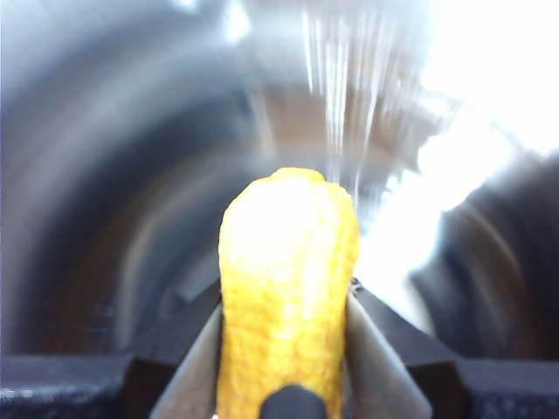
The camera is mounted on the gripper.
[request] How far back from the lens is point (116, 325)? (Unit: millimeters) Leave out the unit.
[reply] 185
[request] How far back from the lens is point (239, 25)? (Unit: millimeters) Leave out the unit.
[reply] 139
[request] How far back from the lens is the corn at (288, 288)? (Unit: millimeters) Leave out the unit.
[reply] 94
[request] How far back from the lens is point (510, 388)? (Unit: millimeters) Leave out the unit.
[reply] 55
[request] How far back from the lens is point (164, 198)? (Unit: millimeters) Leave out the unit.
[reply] 187
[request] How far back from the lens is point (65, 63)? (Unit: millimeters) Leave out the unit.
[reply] 132
